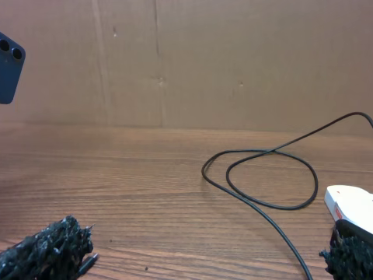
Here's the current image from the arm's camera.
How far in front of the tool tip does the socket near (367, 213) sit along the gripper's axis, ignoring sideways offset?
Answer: 0.175 m
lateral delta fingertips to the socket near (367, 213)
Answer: right: 0.196 m
